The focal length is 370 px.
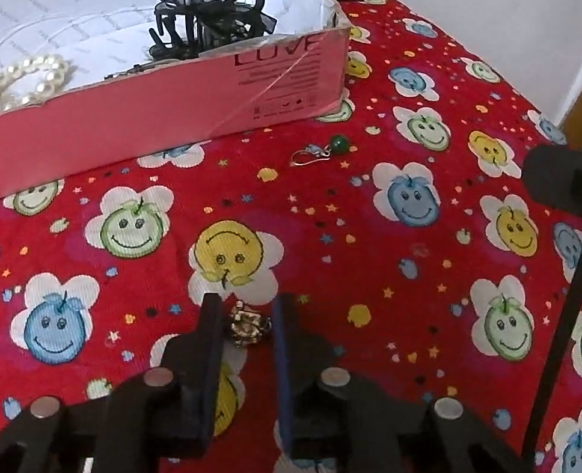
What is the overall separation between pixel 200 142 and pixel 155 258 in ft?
0.218

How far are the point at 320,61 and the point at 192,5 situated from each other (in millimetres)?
83

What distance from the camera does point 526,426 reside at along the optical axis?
0.349 ft

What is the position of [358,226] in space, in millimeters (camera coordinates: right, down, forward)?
(28, -4, 153)

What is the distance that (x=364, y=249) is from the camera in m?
0.147

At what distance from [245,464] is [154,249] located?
86 millimetres

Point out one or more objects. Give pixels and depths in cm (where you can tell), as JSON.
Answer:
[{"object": "black cable", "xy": [576, 289]}, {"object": "pink box", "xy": [107, 146], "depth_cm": 14.7}, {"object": "pearl strand", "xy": [34, 76]}, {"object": "green-bead earring", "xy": [321, 151], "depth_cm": 17.5}, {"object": "black ribbon clip", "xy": [204, 12], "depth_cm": 16.7}]

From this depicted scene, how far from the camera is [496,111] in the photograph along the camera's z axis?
216 millimetres

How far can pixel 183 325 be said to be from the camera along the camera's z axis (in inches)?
4.80

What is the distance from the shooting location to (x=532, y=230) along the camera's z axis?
0.530 ft

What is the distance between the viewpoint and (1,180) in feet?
0.433

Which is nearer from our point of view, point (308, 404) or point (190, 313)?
point (308, 404)

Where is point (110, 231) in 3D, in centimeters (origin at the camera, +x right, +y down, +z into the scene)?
(-7.3, -0.2, 13.7)

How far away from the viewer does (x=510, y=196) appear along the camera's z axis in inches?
6.79

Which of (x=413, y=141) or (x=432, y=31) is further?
(x=432, y=31)

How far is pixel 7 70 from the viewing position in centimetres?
18.6

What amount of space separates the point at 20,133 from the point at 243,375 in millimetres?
129

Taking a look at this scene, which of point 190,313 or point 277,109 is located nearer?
point 190,313
